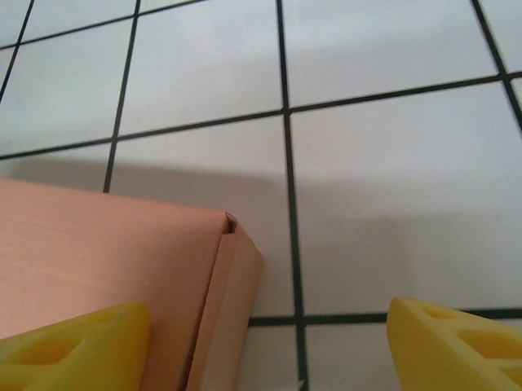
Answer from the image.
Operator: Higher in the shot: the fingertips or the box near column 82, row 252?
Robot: the box near column 82, row 252
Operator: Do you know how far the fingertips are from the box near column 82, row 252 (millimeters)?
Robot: 68
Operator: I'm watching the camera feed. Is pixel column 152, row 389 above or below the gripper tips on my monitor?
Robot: below
